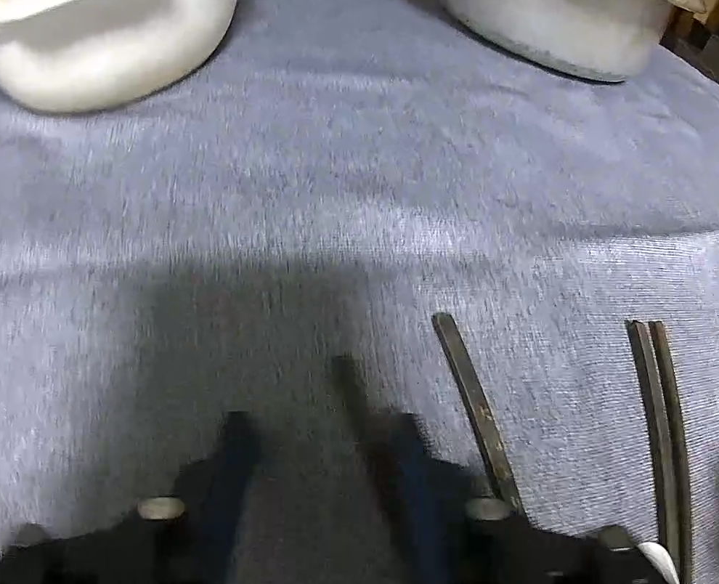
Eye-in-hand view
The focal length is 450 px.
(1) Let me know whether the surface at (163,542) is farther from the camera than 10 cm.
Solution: no
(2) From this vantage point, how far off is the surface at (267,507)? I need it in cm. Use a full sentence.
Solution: Along the camera's viewing axis, the surface at (267,507) is 11.3 cm out.
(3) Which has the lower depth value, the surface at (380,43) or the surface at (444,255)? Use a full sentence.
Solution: In the depth comparison of the surface at (380,43) and the surface at (444,255), the closer one is the surface at (444,255).
